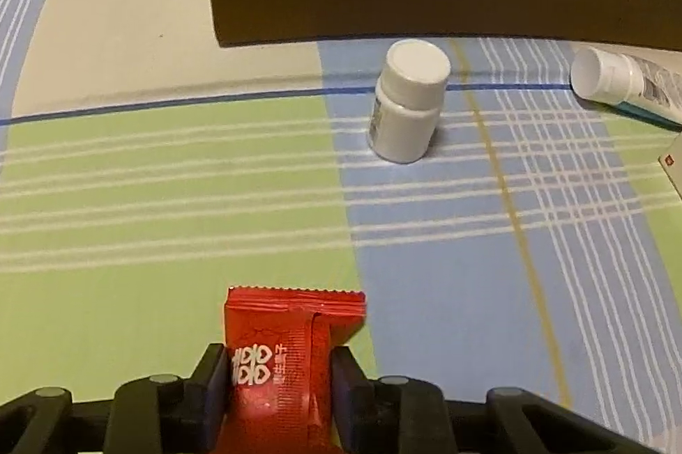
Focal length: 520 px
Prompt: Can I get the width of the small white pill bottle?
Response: 2.6 cm

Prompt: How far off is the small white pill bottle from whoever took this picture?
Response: 17.7 cm

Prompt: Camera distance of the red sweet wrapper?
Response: 15.0 cm

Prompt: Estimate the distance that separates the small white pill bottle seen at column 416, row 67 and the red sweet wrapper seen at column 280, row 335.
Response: 10.6 cm

